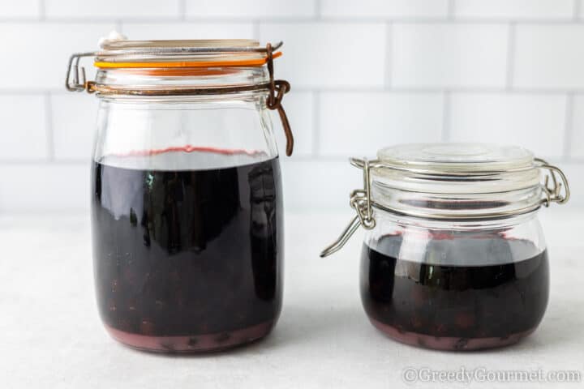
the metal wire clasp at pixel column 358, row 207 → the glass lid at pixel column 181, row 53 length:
6 in
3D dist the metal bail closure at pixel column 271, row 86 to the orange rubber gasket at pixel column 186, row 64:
2 in
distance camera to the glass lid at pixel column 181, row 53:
22 in
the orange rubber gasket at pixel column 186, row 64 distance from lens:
22 in
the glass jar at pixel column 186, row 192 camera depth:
23 in
